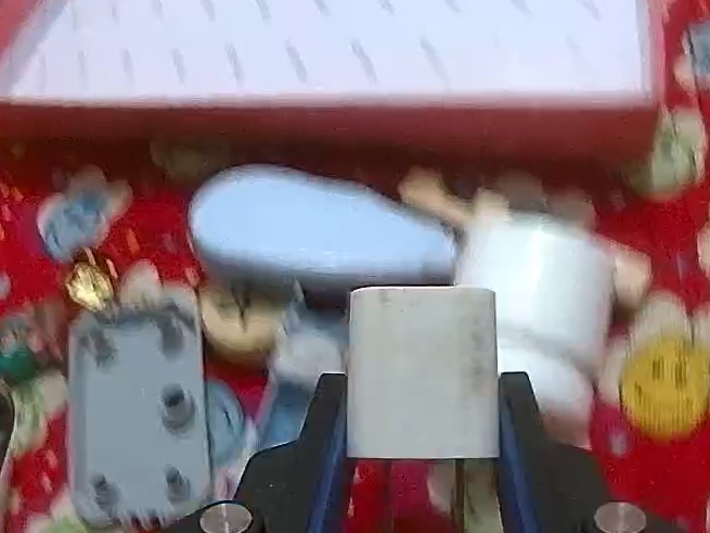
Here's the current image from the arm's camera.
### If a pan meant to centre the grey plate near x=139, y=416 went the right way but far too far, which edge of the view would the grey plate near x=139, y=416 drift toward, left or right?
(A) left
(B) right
(B) right

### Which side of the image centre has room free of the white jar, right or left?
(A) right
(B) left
(B) left

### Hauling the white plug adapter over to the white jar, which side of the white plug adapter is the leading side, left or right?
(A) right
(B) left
(A) right

